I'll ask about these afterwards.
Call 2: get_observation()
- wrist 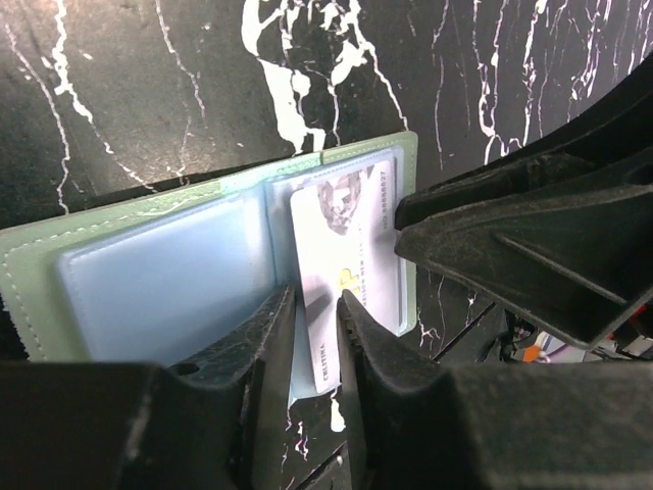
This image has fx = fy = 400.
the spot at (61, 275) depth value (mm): 101
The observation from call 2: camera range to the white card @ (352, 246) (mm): 158
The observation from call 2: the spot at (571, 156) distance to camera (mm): 151
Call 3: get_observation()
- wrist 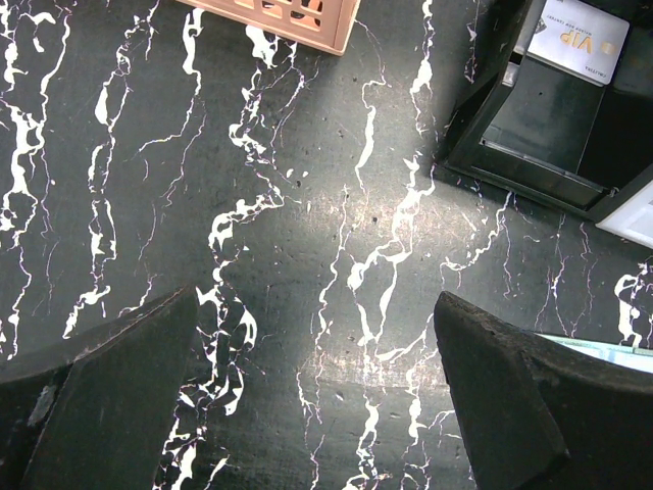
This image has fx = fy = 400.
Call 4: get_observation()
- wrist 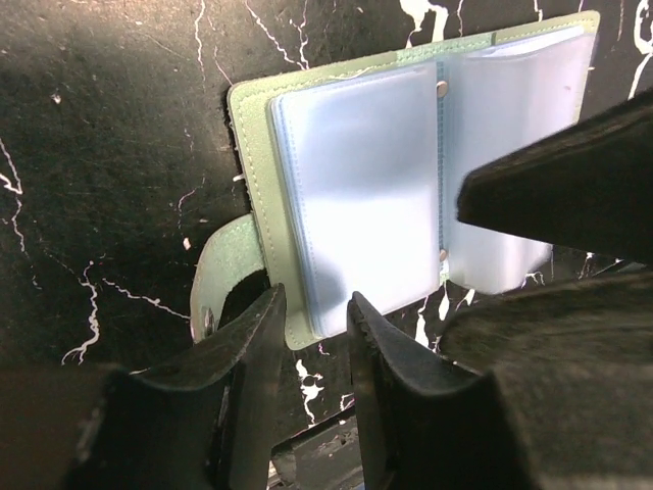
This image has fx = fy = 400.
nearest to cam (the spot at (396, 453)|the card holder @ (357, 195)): spot at (396, 453)
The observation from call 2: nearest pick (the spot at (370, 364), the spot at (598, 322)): spot at (370, 364)
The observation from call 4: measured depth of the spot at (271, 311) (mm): 118
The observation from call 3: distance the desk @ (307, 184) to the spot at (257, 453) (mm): 204
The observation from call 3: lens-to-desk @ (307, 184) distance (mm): 301
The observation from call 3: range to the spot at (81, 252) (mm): 291
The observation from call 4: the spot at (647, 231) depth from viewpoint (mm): 101
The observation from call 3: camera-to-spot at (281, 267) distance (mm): 299
